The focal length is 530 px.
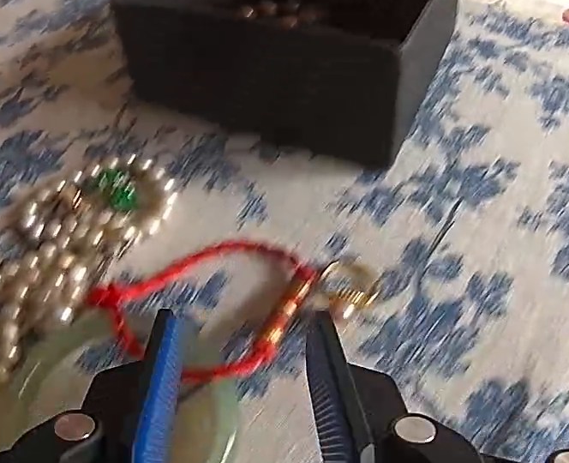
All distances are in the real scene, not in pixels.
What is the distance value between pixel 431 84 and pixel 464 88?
0.054ft

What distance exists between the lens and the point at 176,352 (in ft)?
0.36

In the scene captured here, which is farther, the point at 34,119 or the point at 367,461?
the point at 34,119

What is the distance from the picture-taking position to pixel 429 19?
189 mm

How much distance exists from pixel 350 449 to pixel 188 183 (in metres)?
0.15

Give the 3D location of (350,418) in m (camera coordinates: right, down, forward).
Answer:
(0.011, 0.031, 0.085)

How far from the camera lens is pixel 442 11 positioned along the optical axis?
0.21m

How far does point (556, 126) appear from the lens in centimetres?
22.0

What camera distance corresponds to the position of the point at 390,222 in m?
0.19

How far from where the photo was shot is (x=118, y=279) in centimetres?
17.6

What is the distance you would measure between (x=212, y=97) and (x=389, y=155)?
7.8cm

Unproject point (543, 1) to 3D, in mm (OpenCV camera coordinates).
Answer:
(541, -458, 915)

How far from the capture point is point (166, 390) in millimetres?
94

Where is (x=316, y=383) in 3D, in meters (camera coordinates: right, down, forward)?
(0.007, 0.031, 0.106)

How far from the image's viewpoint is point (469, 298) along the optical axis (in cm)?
16.6

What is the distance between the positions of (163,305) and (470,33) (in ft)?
0.75

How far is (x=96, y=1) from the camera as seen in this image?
0.33m

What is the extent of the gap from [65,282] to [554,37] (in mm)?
291

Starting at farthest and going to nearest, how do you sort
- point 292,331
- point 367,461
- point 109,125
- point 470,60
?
1. point 470,60
2. point 109,125
3. point 292,331
4. point 367,461

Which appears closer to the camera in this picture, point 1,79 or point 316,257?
point 316,257

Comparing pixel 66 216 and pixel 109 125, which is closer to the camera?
pixel 66 216

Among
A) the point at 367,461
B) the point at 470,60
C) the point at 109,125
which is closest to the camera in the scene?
the point at 367,461

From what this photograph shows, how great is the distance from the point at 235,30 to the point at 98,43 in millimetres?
144
